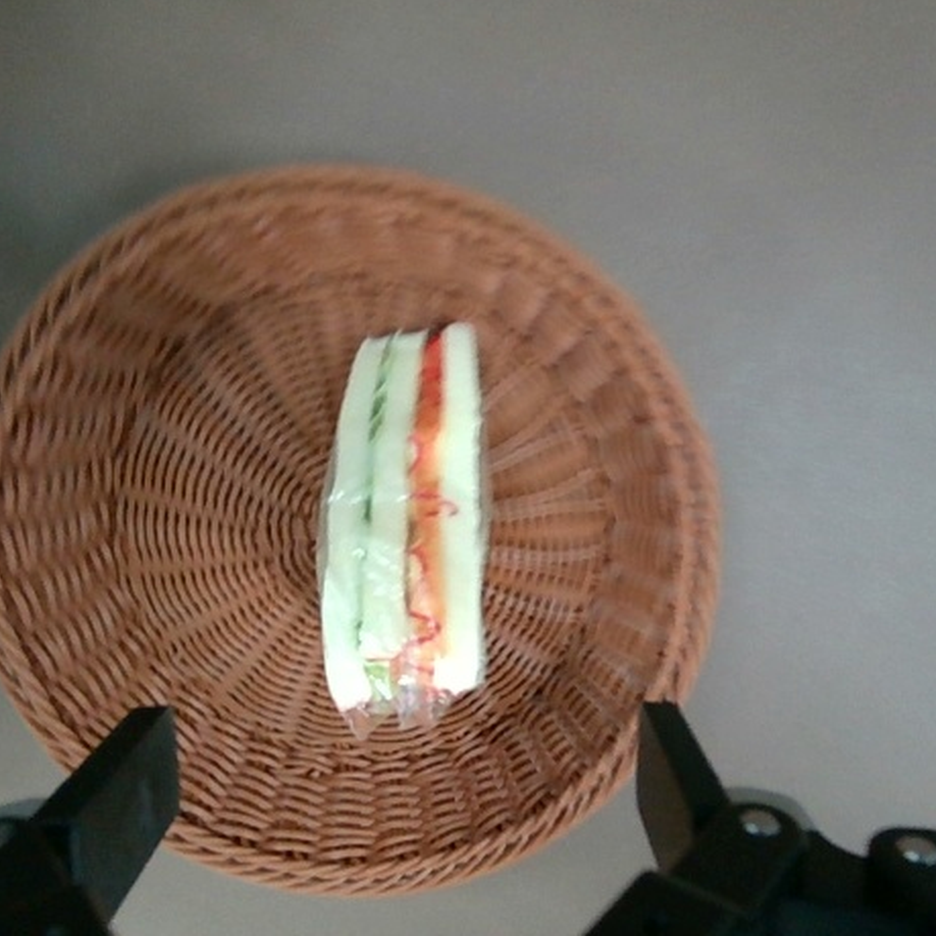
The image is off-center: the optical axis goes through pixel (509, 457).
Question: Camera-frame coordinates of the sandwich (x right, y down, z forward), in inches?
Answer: (-1.4, 0.9, 10.4)

